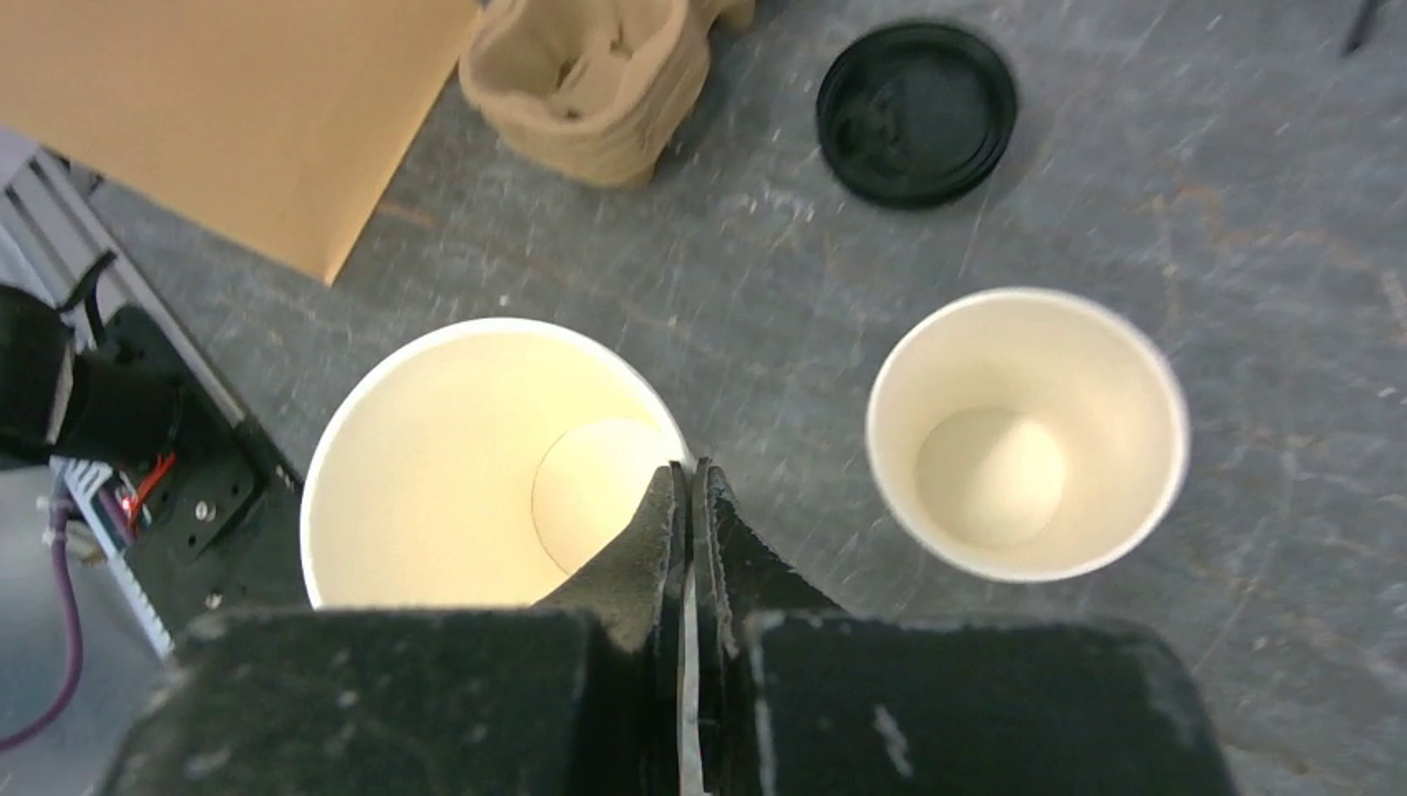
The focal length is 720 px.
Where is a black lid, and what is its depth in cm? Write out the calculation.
Position in the image: (916, 103)
Edges: (818, 114), (1016, 114)
Size in the image = 1016 - 818 = 198 px
True size ≈ 9.1 cm
Distance from the camera = focal length × true size / size in the image = 720 × 9.1 / 198 = 33.1 cm
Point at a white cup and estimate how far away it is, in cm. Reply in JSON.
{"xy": [1027, 443], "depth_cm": 30.9}
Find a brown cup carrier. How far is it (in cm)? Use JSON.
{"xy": [583, 70], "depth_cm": 38.4}
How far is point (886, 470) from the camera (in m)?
0.226
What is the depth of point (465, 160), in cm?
45.1
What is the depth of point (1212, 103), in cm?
32.7
